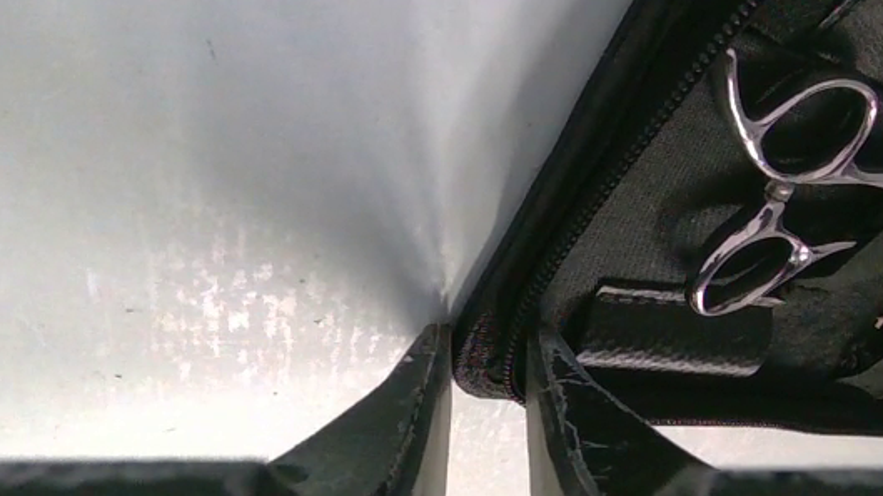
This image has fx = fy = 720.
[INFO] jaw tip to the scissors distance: 5.8 centimetres
